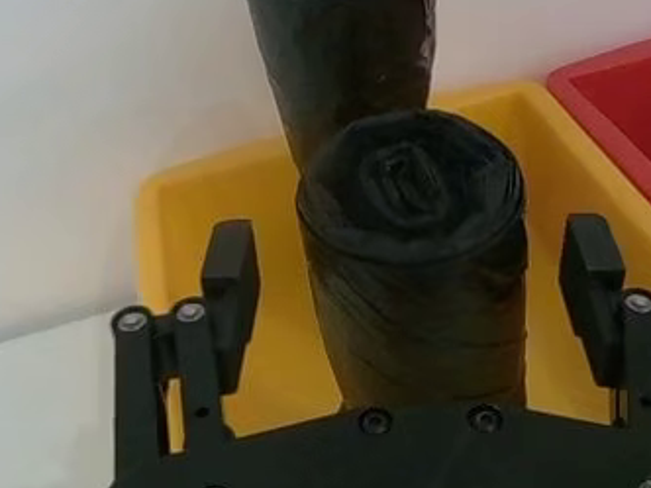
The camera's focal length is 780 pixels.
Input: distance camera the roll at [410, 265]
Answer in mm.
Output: 132 millimeters
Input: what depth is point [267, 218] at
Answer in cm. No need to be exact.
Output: 35 centimeters
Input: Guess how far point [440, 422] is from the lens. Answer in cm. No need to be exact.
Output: 11 centimeters
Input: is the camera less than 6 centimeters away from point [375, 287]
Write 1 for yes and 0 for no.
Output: 0
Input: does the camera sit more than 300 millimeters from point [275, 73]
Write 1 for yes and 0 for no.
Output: 0
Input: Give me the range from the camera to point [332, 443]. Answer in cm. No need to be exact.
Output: 11 centimeters
